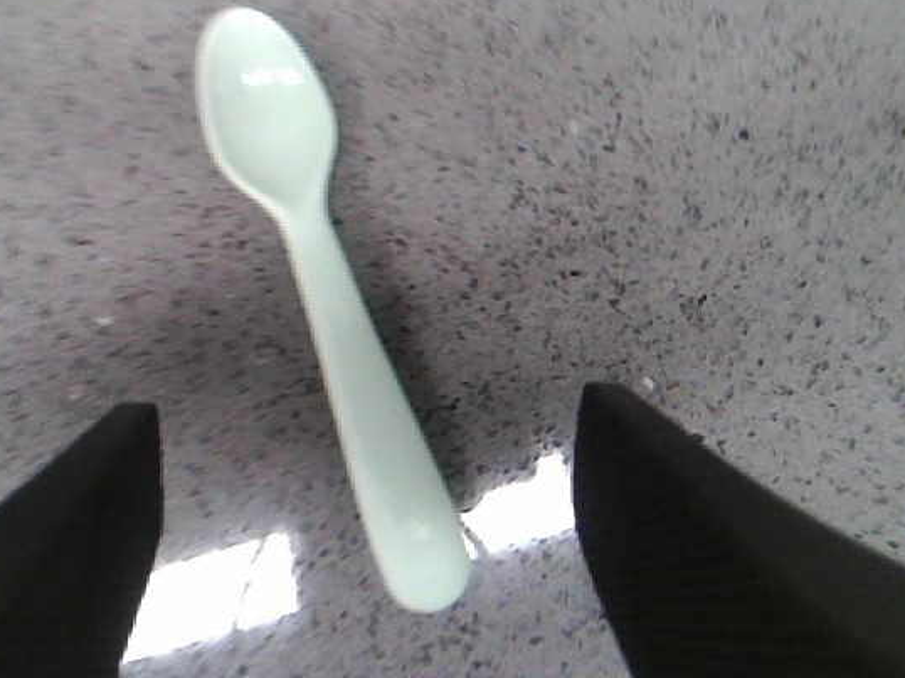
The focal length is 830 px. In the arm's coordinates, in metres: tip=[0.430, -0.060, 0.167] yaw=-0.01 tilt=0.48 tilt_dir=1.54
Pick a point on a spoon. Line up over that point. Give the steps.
Spoon: pixel (325, 301)
Where the gripper would land: (351, 392)
Offset right in the image ~ -0.006 m
Offset up in the image ~ 0.024 m
Image right, in the arm's axes = (cos(yaw), sin(yaw)) = (cos(-0.01), sin(-0.01)) = (1.000, -0.010)
Image up, in the arm's axes = (-sin(yaw), cos(yaw)) = (0.010, 1.000)
Move = offset right * image right + offset up * image up = -0.006 * (1.000, -0.010) + 0.024 * (0.010, 1.000) = (-0.006, 0.024) m
New position = tip + move = (0.430, -0.060) + (-0.006, 0.024) = (0.424, -0.036) m
Length of the move = sqrt((-0.006)**2 + 0.024**2) = 0.025 m
Lined up already (within 0.02 m)? 0.025 >= 0.02, so no
